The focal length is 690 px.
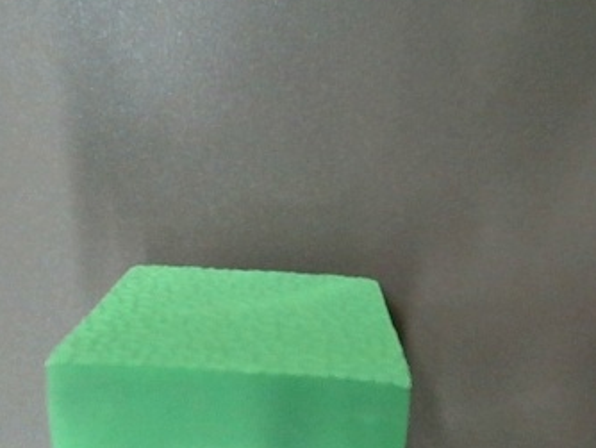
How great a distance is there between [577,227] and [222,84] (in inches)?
3.88

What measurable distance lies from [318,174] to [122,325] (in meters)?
0.071

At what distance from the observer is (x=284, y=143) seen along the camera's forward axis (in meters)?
0.177

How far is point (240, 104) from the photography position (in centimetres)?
17.6

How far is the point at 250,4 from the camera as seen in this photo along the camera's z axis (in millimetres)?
173

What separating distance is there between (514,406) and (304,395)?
0.315 ft

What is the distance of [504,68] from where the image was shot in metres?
0.175

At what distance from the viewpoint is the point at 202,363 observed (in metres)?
0.113

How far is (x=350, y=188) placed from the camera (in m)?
0.179

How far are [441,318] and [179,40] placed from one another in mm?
99

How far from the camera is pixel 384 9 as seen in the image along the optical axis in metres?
0.173

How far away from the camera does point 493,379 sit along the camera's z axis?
18.6cm

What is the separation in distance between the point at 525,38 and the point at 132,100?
3.96 inches

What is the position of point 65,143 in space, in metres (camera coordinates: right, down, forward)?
(-0.060, -0.021, 0.177)

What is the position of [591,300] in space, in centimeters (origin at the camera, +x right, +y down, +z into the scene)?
(7.7, 2.0, 18.3)

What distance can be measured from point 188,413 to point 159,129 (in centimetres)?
8.6

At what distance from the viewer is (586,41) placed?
17.4 centimetres

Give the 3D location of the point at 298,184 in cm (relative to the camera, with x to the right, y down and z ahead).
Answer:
(0.0, -1.0, 17.9)
